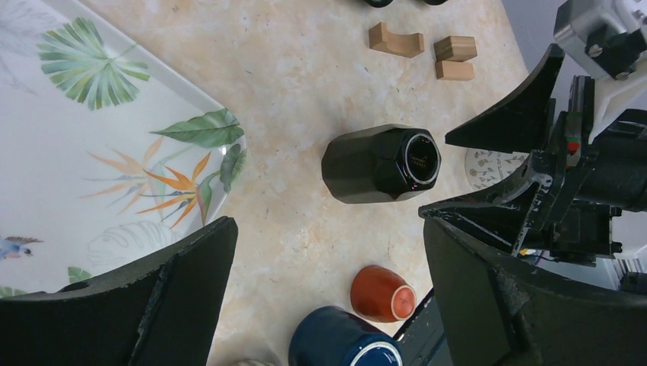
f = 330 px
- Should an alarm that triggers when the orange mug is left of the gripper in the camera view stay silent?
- yes
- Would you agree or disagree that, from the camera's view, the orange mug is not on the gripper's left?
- agree
